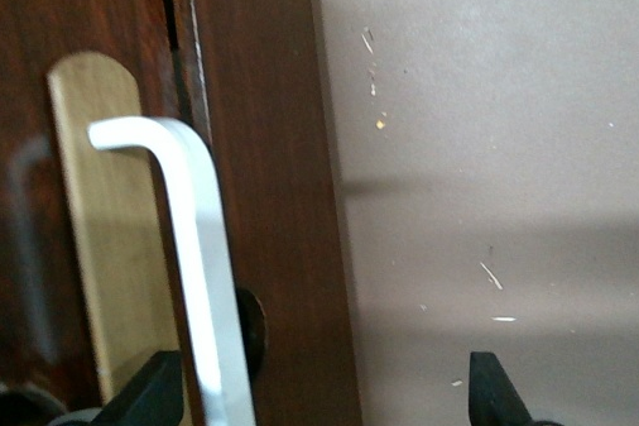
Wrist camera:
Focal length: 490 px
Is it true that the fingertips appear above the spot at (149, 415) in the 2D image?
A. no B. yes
B
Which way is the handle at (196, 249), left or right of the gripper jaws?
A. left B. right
A
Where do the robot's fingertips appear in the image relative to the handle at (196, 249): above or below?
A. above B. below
B
